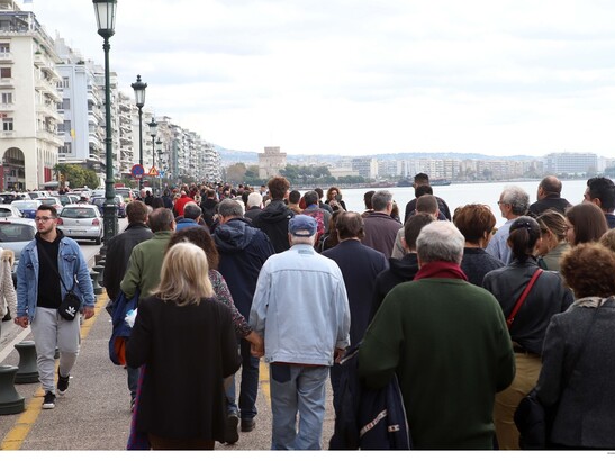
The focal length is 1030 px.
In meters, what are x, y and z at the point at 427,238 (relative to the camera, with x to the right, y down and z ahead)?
(0.59, 0.04, 5.05)

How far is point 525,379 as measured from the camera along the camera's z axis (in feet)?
18.7

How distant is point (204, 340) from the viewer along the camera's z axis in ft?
18.0

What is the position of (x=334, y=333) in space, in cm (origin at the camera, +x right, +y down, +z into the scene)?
(17, 65, 651)

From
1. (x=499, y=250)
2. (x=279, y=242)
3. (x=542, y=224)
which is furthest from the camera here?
(x=279, y=242)

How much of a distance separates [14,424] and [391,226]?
13.1 ft

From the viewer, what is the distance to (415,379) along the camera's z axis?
4773 millimetres

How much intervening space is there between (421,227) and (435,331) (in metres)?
1.81

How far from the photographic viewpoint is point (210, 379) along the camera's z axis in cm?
553

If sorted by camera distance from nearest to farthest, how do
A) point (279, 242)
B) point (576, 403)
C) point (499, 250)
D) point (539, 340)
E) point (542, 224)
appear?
point (576, 403)
point (539, 340)
point (542, 224)
point (499, 250)
point (279, 242)

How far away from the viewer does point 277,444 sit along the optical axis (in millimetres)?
6581

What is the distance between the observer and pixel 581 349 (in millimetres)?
4728

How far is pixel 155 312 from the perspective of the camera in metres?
5.46

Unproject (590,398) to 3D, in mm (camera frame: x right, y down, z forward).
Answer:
(1293, 767, 4716)

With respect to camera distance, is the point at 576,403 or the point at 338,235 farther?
the point at 338,235

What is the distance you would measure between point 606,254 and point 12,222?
19.7 meters

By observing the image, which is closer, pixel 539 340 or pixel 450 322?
pixel 450 322

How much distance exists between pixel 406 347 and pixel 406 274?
1.37 m

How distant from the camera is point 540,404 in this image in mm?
4906

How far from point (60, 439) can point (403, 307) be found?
13.9 ft

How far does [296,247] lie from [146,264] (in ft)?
6.79

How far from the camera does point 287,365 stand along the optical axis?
6.46 meters

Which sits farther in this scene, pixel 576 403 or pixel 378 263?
pixel 378 263
